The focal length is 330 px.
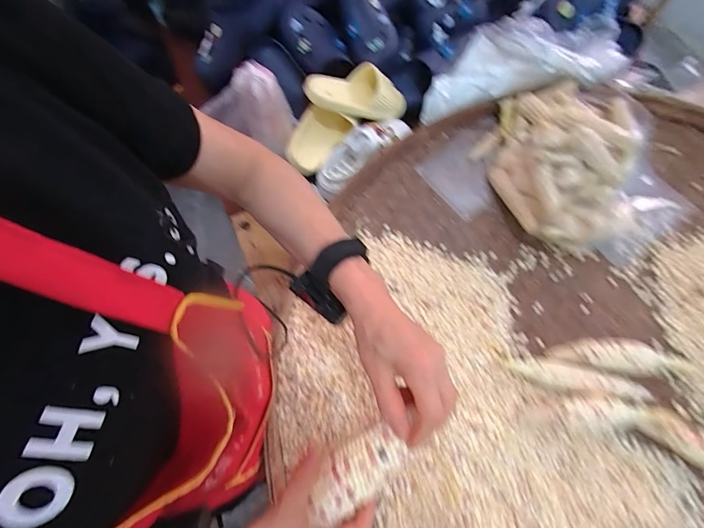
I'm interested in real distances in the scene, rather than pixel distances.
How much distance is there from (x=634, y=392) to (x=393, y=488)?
1.416 ft

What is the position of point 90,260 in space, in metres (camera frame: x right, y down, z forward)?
(-0.131, -0.002, 0.164)

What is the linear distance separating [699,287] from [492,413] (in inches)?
19.20

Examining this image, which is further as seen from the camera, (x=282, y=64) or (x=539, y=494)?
(x=282, y=64)

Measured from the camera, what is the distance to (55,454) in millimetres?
150

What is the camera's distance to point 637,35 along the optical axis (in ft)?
2.574

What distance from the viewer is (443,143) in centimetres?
73.7

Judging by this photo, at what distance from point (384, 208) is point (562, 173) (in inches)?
13.48

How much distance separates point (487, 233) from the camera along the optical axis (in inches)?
27.39

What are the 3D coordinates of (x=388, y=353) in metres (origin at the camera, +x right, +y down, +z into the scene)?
(0.029, 0.071, 0.260)

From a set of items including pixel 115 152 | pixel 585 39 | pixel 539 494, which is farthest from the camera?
pixel 585 39

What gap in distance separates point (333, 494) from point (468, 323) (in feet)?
1.396

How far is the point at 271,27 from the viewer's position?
2.351 ft

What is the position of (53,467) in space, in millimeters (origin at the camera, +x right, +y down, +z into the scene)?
(-135, 92, 148)

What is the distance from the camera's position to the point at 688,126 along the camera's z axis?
2.315 feet

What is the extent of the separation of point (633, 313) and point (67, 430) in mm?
818

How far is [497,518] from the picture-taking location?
0.504 metres

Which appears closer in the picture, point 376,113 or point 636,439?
point 636,439

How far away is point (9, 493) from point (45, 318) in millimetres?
73

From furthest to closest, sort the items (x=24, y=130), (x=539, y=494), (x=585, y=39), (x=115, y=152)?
(x=585, y=39), (x=539, y=494), (x=115, y=152), (x=24, y=130)

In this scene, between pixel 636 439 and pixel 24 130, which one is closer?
pixel 24 130

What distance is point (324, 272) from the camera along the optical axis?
0.317 meters

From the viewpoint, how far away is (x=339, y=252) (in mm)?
305
